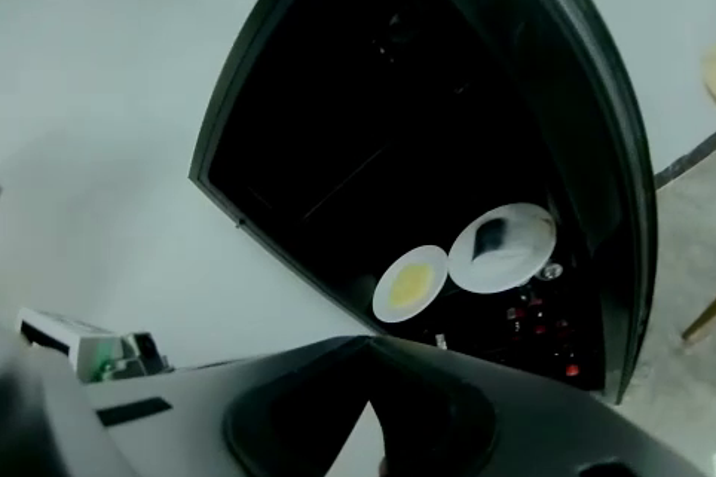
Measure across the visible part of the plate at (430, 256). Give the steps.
True span ≈ 15.3 cm
Opposite edges: (376, 317), (443, 251)
Span in the image = √((443 - 376)² + (317 - 251)²) = 94 px
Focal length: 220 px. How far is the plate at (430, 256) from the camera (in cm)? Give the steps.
Depth = focal length · true span / span in the image = 220 · 15.3 / 94 = 35.8 cm
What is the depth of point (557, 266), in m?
0.352
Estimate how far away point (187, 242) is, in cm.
33.1
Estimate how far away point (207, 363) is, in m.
0.272
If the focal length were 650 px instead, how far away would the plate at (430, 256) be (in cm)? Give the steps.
Depth = focal length · true span / span in the image = 650 · 15.3 / 94 = 105.8 cm
